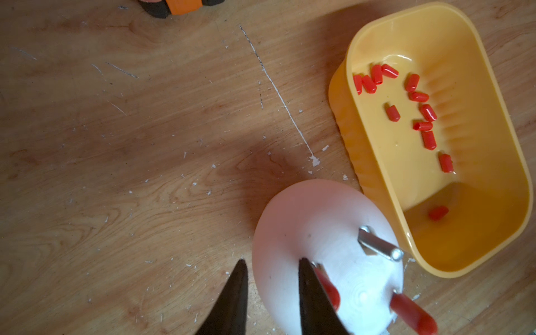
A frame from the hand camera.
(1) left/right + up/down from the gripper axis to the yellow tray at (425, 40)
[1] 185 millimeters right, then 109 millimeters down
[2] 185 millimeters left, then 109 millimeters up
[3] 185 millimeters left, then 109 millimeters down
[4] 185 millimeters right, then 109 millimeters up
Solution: 4
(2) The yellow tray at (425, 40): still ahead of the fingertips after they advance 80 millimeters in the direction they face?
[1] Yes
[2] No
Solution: 1
